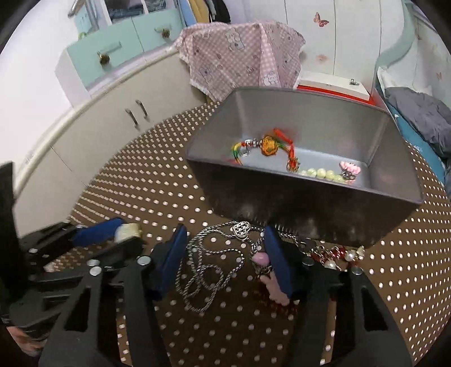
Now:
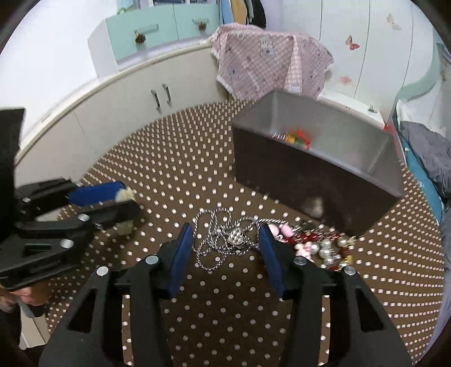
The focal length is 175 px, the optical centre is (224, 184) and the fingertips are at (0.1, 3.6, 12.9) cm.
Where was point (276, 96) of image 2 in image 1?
[240, 95]
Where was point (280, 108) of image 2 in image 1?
[248, 109]
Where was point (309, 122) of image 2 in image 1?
[289, 118]
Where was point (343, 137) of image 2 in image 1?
[332, 127]
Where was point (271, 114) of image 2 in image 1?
[239, 118]
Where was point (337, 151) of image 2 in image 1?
[327, 144]
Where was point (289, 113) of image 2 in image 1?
[261, 113]
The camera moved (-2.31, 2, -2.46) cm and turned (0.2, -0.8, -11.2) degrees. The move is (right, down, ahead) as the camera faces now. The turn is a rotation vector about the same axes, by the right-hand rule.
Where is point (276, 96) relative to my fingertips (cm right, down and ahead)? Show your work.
Match in image 1: (240, 95)
Lens distortion: too large to triangulate
Estimated depth ≈ 17.0 cm
Right of the camera ≈ 5.8 cm
Down from the camera ≈ -9.8 cm
From the fingertips = (right, down, depth) - fingertips = (5.8, -9.8, 17.0) - (0.1, 3.6, 12.9) = (5.7, -13.4, 4.1) cm
Between the fingers? no
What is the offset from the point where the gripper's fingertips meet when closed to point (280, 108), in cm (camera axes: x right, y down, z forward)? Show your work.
Match in image 1: (248, 109)
Lens distortion: too large to triangulate
Estimated depth ≈ 18.2 cm
Right of the camera ≈ 6.5 cm
Down from the camera ≈ -8.8 cm
From the fingertips = (right, down, depth) - fingertips = (6.5, -8.8, 18.2) - (0.1, 3.6, 12.9) = (6.4, -12.4, 5.3) cm
Between the fingers? no
